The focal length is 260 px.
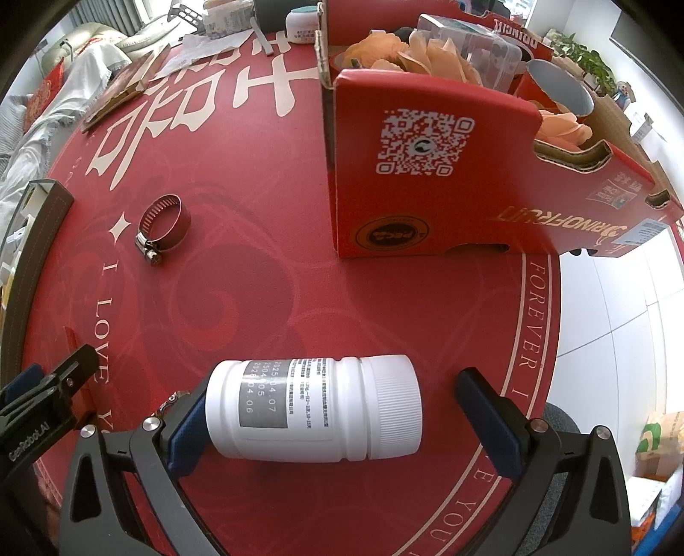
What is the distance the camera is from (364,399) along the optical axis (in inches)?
3.08

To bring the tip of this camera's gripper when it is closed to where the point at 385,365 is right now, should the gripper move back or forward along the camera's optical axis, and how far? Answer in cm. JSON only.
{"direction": "back", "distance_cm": 4.1}

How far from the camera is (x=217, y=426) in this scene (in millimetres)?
73

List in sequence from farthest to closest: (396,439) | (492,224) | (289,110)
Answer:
1. (289,110)
2. (492,224)
3. (396,439)

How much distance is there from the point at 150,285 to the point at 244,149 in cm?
10.5

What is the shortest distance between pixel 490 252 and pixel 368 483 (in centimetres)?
13.1

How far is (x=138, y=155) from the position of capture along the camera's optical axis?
0.513 feet

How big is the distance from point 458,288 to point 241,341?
0.11 metres

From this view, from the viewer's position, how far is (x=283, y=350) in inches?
4.43

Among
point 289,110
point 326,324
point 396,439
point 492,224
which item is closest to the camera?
point 396,439

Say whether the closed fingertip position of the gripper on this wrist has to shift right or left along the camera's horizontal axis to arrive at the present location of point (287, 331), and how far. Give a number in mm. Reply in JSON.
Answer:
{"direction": "left", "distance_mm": 27}

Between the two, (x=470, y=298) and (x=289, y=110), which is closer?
(x=470, y=298)

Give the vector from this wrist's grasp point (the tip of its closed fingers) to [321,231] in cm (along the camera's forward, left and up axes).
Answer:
(0.1, 1.3, 6.7)

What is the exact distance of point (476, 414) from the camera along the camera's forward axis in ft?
0.28

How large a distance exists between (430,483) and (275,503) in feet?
0.24

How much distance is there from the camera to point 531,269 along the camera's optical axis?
12.5 centimetres

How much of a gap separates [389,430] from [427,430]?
0.04m

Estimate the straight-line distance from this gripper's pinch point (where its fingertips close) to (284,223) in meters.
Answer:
0.08

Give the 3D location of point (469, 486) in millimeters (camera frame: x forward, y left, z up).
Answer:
(92, -61, -95)

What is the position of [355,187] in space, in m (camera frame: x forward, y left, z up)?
(0.072, -0.003, 0.030)

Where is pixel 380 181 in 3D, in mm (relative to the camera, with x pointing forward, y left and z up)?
(70, -10, 31)

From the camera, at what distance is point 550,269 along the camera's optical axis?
0.12 metres

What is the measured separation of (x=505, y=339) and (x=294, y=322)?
10.4 cm

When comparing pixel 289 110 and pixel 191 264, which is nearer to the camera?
pixel 191 264

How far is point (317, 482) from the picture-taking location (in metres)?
0.10

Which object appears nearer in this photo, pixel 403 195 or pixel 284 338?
pixel 403 195

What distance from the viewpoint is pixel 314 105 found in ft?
0.54
